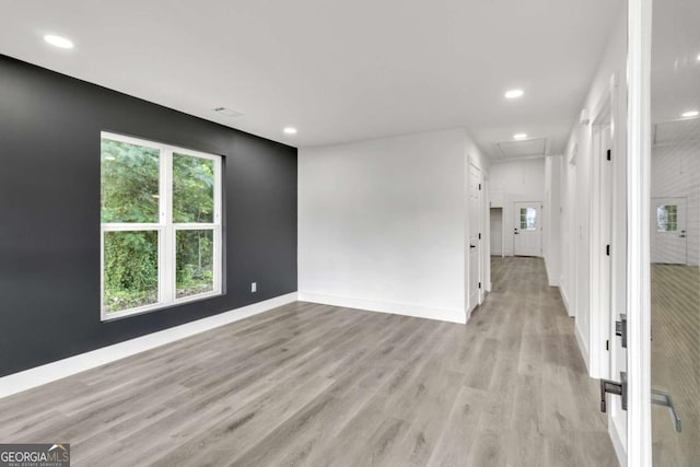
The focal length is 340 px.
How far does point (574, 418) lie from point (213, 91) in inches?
150

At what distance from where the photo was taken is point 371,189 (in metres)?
5.02

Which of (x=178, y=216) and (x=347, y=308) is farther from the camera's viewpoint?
(x=347, y=308)

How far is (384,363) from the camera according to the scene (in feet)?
10.4

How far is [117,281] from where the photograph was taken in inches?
131

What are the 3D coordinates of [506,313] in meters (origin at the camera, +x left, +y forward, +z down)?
(-2.20, 4.82, 1.12)

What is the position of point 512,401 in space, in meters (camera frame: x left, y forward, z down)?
(-1.16, 2.46, 1.21)

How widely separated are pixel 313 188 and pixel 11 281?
370 centimetres

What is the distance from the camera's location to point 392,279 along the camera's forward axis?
489 cm

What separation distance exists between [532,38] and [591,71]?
0.83 m

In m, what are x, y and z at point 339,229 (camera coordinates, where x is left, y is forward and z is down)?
(0.16, 5.31, -0.07)

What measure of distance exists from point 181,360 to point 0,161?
82.5 inches

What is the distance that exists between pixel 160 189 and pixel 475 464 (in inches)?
147

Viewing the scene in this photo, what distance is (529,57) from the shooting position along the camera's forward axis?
2504mm

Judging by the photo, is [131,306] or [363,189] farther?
[363,189]

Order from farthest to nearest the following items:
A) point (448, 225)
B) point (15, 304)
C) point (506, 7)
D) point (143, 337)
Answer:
1. point (448, 225)
2. point (143, 337)
3. point (15, 304)
4. point (506, 7)

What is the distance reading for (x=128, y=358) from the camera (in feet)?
10.7

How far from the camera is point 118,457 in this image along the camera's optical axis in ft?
6.23

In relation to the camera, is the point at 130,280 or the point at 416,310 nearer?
the point at 130,280

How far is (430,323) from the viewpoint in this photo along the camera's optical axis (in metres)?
4.38

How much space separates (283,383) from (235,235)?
2.29m

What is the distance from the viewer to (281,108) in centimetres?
364

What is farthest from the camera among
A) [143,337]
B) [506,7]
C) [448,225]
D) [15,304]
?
[448,225]
